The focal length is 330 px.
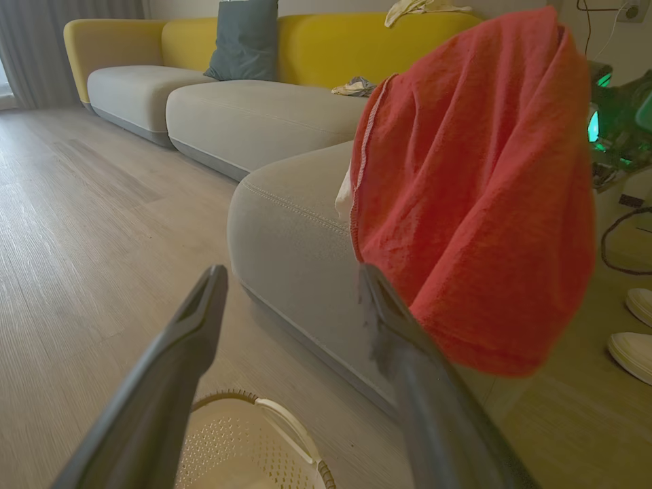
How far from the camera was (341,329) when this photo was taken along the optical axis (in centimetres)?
51.8

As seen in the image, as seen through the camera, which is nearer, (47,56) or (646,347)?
(646,347)

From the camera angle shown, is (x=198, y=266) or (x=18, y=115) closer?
(x=198, y=266)

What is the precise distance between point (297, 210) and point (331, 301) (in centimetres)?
15.3

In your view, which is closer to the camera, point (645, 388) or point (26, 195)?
point (645, 388)

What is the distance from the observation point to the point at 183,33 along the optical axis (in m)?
2.015

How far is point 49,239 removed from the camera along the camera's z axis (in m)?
0.967

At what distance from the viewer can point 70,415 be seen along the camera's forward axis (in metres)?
0.547

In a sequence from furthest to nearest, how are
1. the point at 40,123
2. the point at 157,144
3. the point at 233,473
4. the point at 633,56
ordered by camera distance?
the point at 40,123 → the point at 157,144 → the point at 633,56 → the point at 233,473

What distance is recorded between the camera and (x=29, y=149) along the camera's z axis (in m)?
1.627

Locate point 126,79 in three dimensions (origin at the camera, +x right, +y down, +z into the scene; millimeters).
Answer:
(-1077, -892, 1680)

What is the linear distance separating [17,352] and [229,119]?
94.7 centimetres

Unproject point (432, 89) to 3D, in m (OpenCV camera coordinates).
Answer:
(0.071, -0.103, 0.222)

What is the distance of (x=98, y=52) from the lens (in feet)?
6.630

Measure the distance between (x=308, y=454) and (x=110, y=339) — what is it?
53.8cm

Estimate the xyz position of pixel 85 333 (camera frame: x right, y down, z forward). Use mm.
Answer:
(-529, 196, 695)

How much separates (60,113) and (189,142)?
169.1 centimetres

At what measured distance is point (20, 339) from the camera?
2.177ft

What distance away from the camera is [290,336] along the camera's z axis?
737 millimetres

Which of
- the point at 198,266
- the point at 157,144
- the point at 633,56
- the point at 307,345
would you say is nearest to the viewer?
the point at 307,345

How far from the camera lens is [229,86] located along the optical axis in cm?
143.3

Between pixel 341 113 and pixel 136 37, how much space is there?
199.8cm

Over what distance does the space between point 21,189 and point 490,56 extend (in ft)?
5.583
